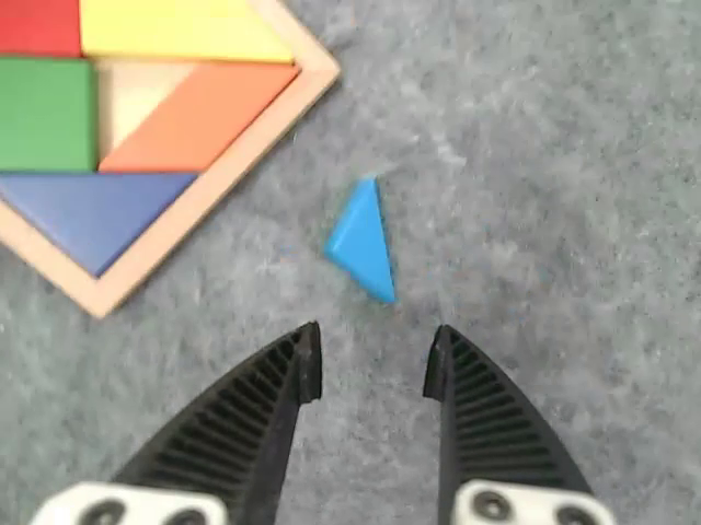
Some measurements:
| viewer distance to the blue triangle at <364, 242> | 18.3 cm |
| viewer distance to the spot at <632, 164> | 21.6 cm |
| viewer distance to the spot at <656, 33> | 21.6 cm |
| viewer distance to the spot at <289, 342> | 11.9 cm |
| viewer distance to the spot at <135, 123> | 17.1 cm |
